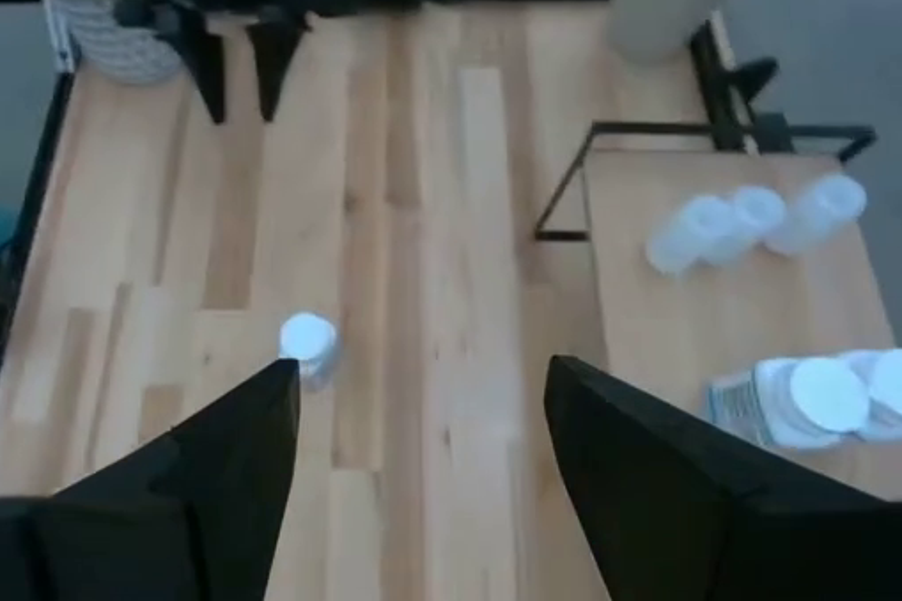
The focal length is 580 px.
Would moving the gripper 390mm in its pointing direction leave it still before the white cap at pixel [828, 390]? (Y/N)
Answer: N
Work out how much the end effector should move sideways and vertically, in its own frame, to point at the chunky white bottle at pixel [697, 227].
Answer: right: 192mm, down: 36mm
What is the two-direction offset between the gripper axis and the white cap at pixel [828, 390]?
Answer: right: 224mm, down: 98mm
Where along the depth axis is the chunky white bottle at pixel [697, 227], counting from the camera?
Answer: 359mm
